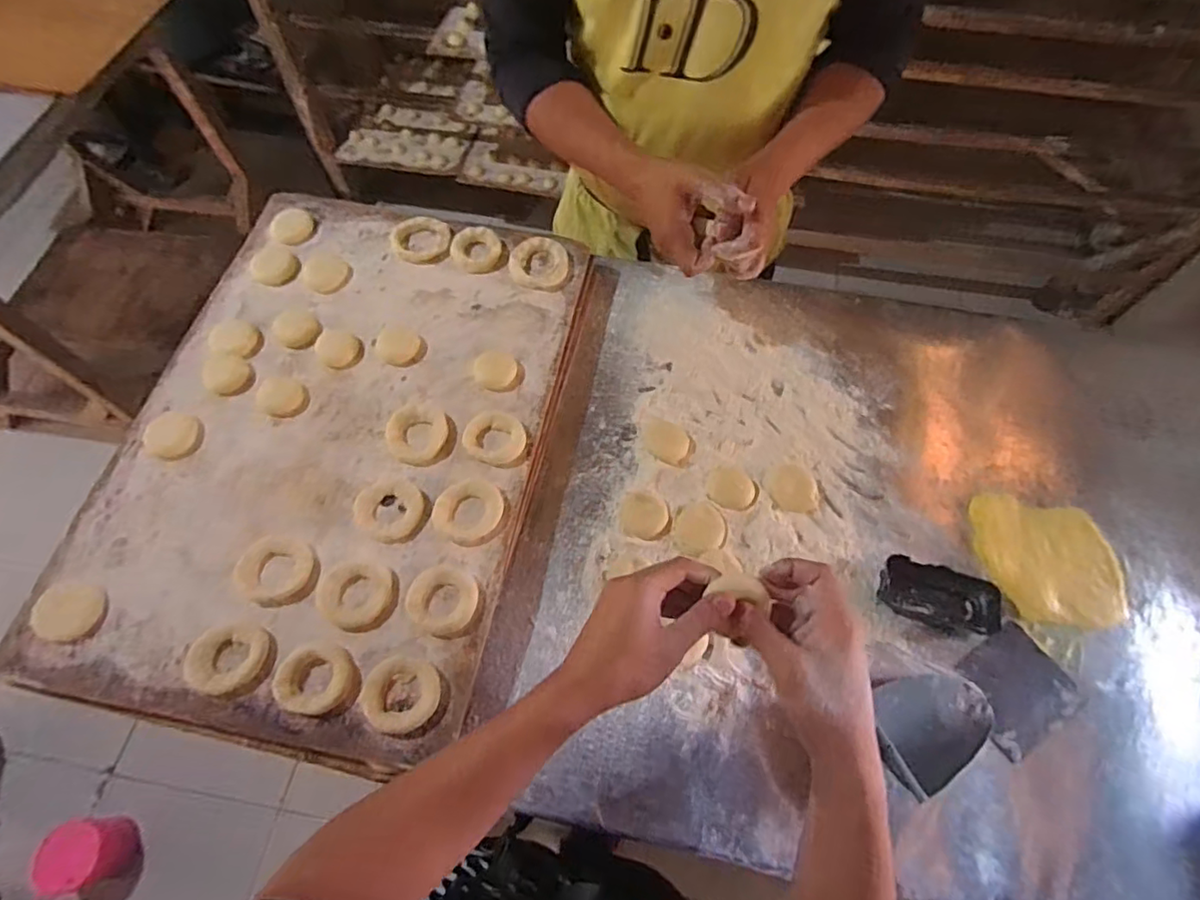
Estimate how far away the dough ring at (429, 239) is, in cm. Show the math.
Opposite edges: (389, 237), (452, 237)
Real span ≈ 7.8 cm
Apparent span = 452 − 389 = 63 px
Focal length ≈ 580 px
Depth = focal length × real span / apparent span = 580 × 7.8 / 63 = 71.8 cm
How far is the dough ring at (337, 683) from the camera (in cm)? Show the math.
Opposite edges: (271, 682), (360, 682)
Real span ≈ 7.8 cm
Apparent span = 360 − 271 = 89 px
Depth = focal length × real span / apparent span = 580 × 7.8 / 89 = 50.8 cm
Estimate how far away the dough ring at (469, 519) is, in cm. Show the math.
Opposite edges: (431, 512), (506, 511)
Real span ≈ 7.3 cm
Apparent span = √((506 − 431)² + (512 − 511)²) = 75 px
Depth = focal length × real span / apparent span = 580 × 7.3 / 75 = 56.5 cm
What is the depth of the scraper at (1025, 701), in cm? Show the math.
Opposite edges: (973, 647), (1048, 732)
Real span ≈ 10.6 cm
Apparent span = √((1048 − 973)² + (732 − 647)²) = 113 px
Depth = focal length × real span / apparent span = 580 × 10.6 / 113 = 54.4 cm
